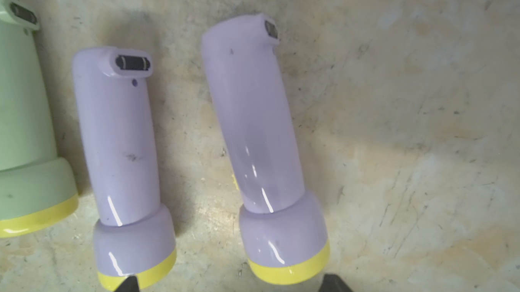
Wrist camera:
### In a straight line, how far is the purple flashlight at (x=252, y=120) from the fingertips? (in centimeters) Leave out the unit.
6.2

